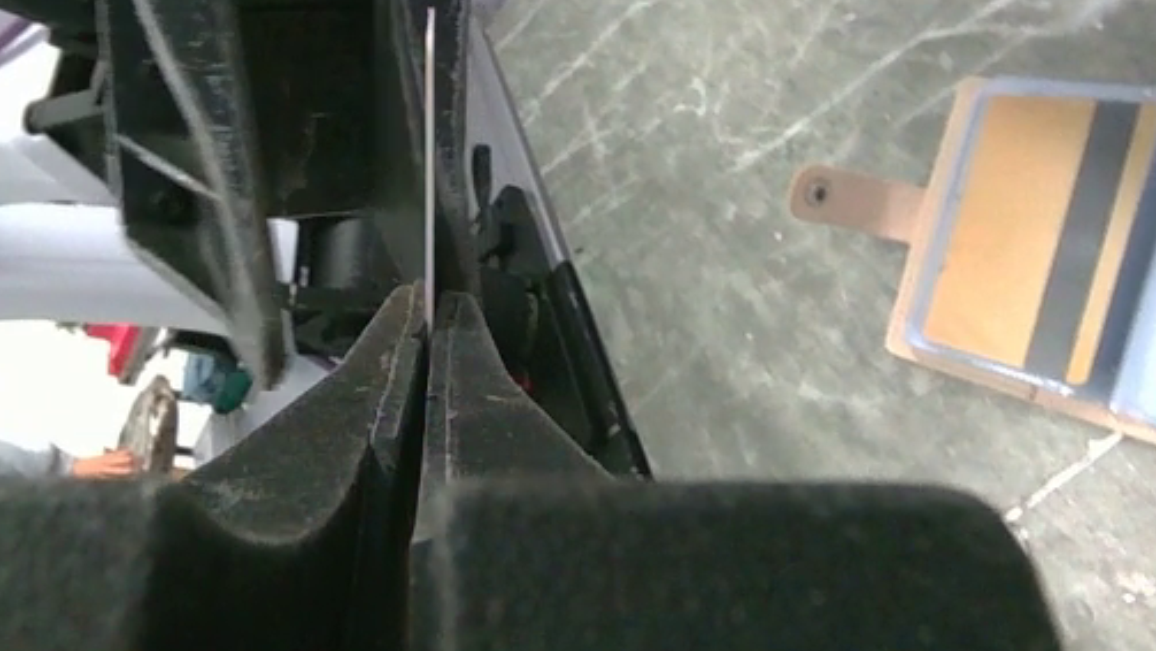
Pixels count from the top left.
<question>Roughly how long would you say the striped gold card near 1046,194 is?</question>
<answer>Taking its longest dimension, the striped gold card near 1046,194 measures about 86 mm.</answer>
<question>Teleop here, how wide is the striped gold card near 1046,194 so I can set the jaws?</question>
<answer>The real-world width of the striped gold card near 1046,194 is close to 53 mm.</answer>
